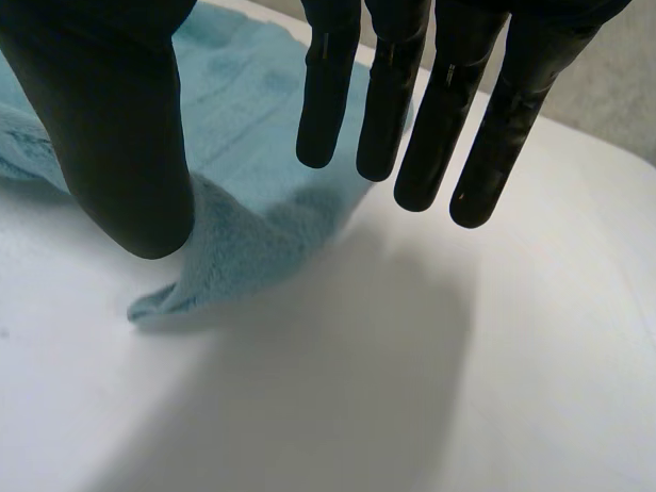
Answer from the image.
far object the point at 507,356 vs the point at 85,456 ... point at 507,356
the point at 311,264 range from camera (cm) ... 17.4
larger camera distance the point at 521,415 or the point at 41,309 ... point at 521,415
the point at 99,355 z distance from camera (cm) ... 11.8
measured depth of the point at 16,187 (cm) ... 16.1
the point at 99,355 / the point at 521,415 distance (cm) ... 13.8
